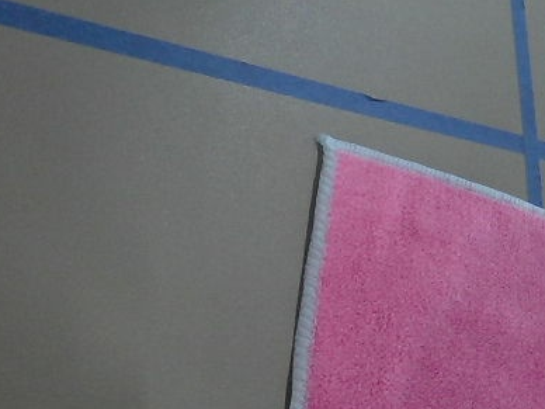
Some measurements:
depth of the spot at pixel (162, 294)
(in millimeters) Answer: 235 mm from the camera.
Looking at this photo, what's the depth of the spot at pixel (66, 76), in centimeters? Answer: Estimated at 24.1 cm.
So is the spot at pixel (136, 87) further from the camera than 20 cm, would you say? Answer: yes
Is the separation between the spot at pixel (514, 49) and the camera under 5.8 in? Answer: no
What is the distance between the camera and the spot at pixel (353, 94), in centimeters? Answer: 29.9 cm.
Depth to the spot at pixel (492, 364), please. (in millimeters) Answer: That's 290 mm.
